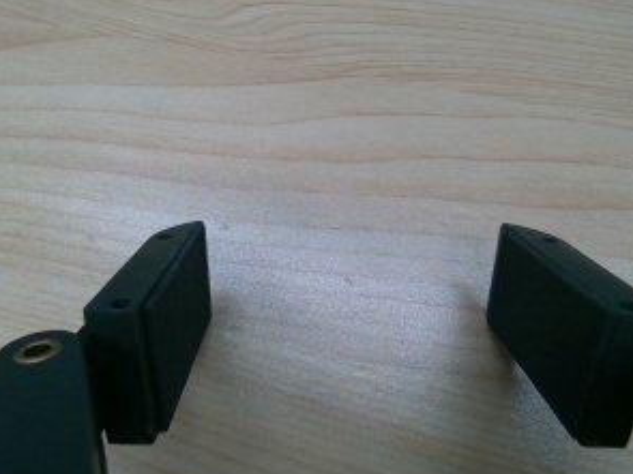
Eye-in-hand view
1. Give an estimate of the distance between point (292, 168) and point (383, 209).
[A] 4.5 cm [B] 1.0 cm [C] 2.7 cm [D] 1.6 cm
[C]
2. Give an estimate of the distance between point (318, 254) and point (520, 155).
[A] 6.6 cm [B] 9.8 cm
[A]
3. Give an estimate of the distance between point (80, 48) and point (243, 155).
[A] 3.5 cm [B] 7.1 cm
[B]
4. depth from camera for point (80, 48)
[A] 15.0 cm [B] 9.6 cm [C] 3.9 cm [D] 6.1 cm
[A]
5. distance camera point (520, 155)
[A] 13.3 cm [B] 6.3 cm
[A]
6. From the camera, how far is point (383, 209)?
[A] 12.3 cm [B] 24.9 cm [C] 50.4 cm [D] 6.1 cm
[A]
